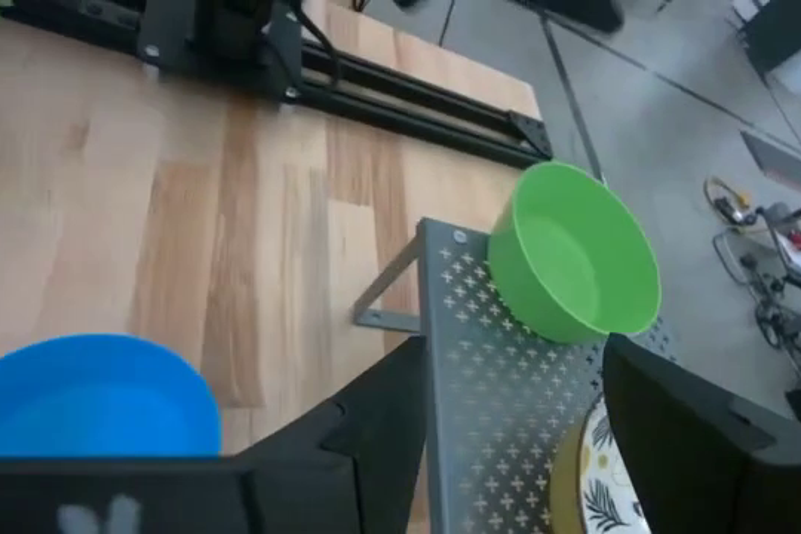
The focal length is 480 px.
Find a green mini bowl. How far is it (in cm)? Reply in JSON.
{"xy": [571, 257], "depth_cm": 33.0}
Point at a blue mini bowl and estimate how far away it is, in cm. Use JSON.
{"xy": [100, 395], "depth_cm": 27.5}
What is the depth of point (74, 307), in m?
0.289
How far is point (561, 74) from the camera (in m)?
2.566
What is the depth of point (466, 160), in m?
0.550
